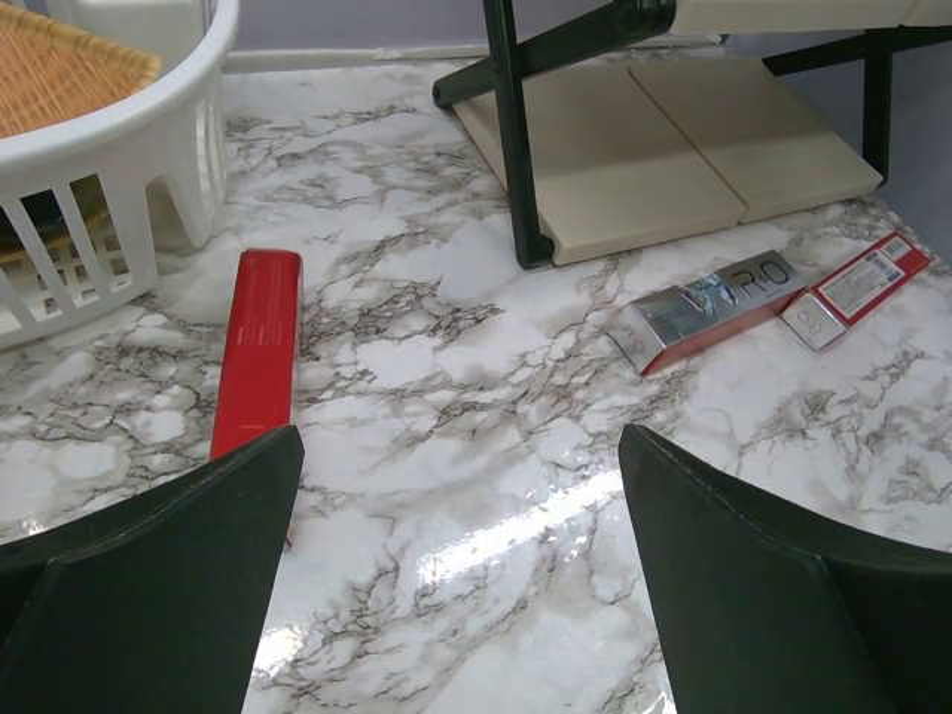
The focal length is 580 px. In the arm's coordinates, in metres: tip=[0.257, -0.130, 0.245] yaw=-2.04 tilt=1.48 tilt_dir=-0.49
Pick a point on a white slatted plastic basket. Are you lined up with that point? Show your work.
White slatted plastic basket: pixel (164, 134)
Spot straight below the gripper: (379, 615)
Gap right in the image ≈ -0.148 m
Gap up in the image ≈ 0.212 m
Image right, in the arm's axes = (cos(yaw), sin(yaw)) = (cos(-2.04), sin(-2.04)) = (-0.452, -0.892)
Image up, in the arm's axes = (-sin(yaw), cos(yaw)) = (0.892, -0.452)
Move = gap right × image right + gap up × image up = -0.148 × (-0.452, -0.892) + 0.212 × (0.892, -0.452) = (0.256, 0.036) m
New position = tip + move = (0.257, -0.130) + (0.256, 0.036) = (0.513, -0.094) m
Distance to move = √(0.256² + 0.036²) = 0.259 m
Lined up (within 0.02 m)? 0.259 ≥ 0.02, so no
